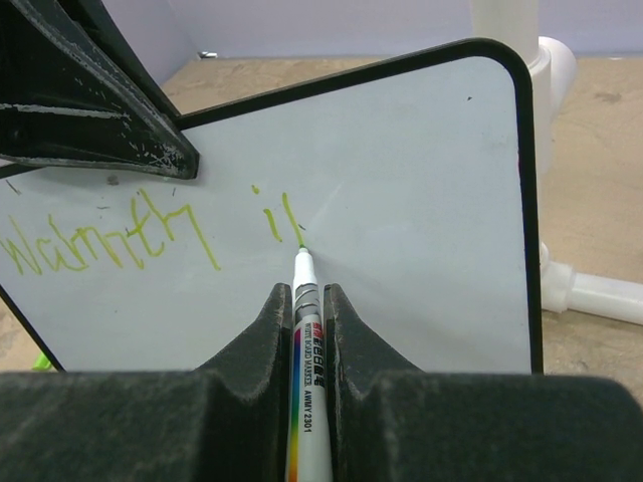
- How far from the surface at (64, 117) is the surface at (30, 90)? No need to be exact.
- 15 mm.
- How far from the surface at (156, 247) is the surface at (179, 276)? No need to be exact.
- 20 mm.
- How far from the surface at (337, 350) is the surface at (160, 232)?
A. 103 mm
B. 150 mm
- B.
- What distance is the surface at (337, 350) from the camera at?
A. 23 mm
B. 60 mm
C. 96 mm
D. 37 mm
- C.
